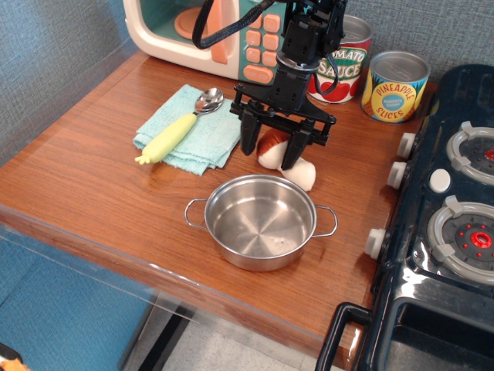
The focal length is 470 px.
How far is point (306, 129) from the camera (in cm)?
45.1
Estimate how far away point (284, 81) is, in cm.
43.0
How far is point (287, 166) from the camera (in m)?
0.47
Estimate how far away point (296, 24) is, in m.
0.40
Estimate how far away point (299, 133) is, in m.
0.45
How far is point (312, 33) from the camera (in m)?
0.40
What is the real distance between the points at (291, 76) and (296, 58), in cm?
1.8
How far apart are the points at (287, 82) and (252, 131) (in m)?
0.06
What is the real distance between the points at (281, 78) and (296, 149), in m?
0.07
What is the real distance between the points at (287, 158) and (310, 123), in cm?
4.2
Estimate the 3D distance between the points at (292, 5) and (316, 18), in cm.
2.7
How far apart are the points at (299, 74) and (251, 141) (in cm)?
9.1
